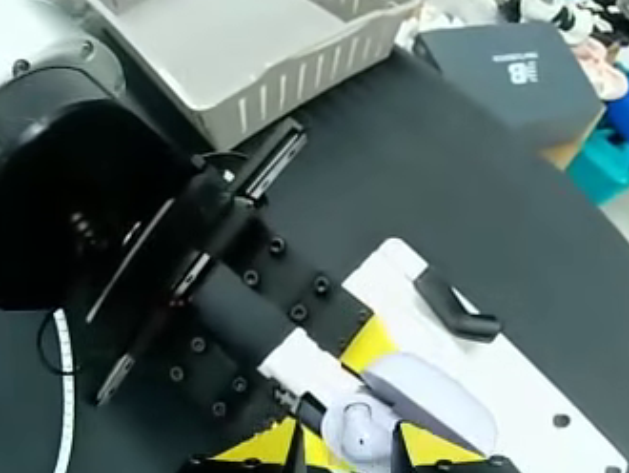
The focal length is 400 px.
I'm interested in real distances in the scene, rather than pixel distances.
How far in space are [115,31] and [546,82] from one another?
0.643m

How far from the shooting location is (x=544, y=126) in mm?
576

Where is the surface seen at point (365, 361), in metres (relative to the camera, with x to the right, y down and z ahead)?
(0.016, 0.040, 0.124)

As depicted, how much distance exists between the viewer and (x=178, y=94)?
0.276 meters

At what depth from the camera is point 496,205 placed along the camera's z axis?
33.2cm

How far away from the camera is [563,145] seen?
67.4cm

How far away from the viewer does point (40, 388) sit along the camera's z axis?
26.1 centimetres

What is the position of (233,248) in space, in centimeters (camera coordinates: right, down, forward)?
(-2.8, 0.4, 13.7)

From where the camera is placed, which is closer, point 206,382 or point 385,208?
point 206,382

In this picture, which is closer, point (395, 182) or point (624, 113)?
point (395, 182)

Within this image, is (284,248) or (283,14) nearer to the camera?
(284,248)

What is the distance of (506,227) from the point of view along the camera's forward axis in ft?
1.059

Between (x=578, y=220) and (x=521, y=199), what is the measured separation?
0.220 feet

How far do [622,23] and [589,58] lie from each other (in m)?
0.340

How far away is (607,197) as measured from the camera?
982mm

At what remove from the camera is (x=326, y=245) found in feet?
1.026

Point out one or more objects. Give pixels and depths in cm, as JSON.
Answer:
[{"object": "open case", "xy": [353, 420], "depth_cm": 11.4}]

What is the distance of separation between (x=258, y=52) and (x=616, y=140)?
1.163 meters
